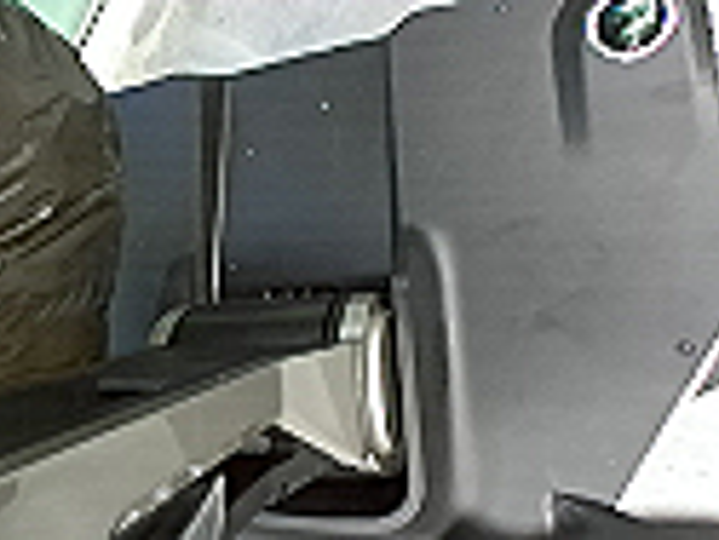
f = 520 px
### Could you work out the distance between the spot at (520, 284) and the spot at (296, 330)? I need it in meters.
0.181 meters

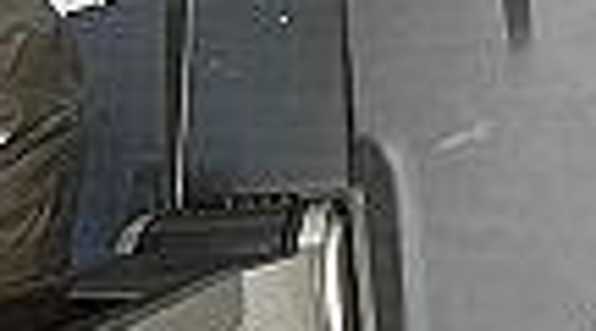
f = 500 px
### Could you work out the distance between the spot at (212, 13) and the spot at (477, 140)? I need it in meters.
0.304 meters

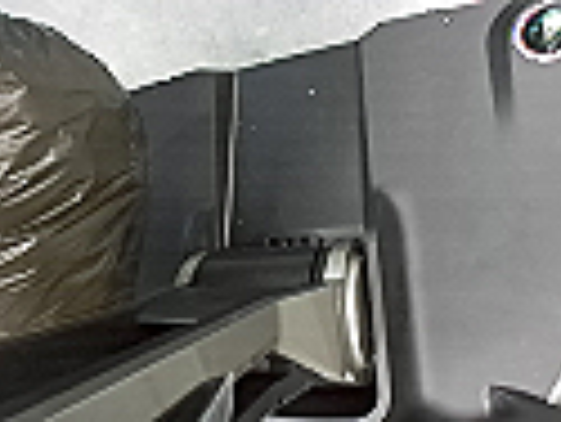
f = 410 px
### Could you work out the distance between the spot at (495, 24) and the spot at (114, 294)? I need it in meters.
0.428 meters

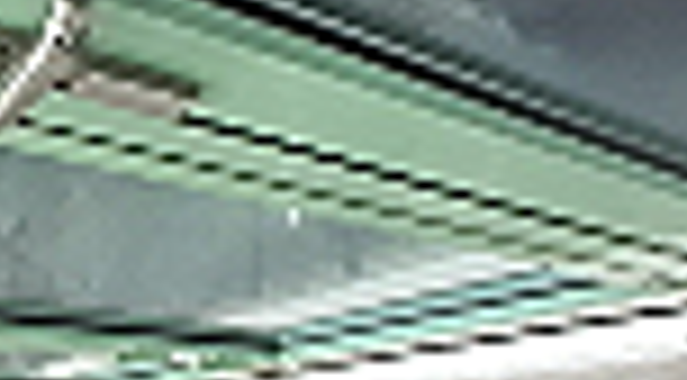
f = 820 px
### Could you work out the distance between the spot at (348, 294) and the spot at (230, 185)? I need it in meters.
0.933 meters

